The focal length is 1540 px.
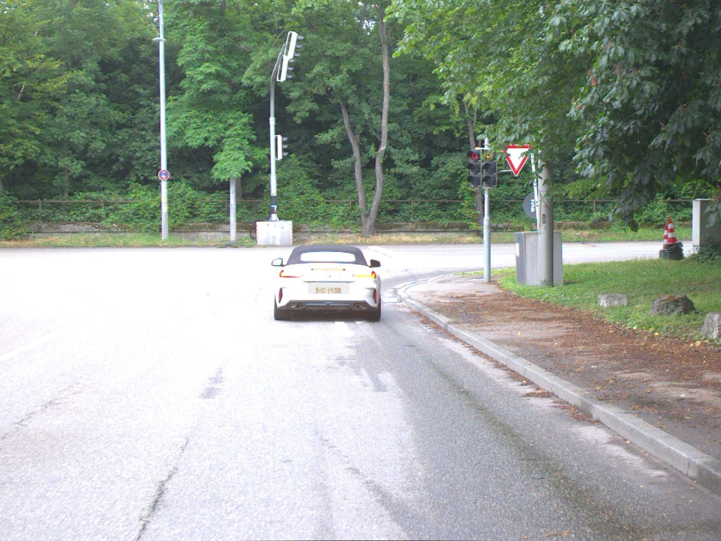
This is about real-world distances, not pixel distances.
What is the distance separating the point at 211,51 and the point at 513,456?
51.9 metres

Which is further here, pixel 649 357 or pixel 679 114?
pixel 679 114

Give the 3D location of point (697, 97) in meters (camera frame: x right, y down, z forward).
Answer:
(3.94, -2.00, 18.01)

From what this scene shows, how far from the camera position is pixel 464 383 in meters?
16.2

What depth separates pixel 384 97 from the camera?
204 feet

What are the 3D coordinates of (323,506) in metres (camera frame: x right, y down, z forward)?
(-0.21, 1.34, 8.80)

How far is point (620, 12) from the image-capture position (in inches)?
658

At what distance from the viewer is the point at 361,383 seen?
1620 centimetres

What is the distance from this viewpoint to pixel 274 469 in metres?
10.3

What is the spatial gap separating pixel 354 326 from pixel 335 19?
1497 inches

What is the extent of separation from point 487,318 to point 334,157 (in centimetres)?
4065

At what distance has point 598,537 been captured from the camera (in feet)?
26.0

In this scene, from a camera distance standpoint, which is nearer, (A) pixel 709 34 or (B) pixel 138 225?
(A) pixel 709 34

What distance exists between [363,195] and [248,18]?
8635 millimetres

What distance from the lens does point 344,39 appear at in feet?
201

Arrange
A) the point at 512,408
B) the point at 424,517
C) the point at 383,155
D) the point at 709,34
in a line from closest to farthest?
the point at 424,517 < the point at 512,408 < the point at 709,34 < the point at 383,155

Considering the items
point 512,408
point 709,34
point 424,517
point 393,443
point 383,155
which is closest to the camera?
point 424,517

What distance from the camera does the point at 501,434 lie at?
39.5ft

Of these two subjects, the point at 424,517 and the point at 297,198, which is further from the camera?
the point at 297,198

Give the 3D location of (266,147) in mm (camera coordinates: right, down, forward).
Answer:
(-3810, -4953, 62432)

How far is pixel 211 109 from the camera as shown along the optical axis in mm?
62702

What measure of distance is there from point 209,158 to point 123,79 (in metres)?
9.35

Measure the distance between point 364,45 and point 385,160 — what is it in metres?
9.48
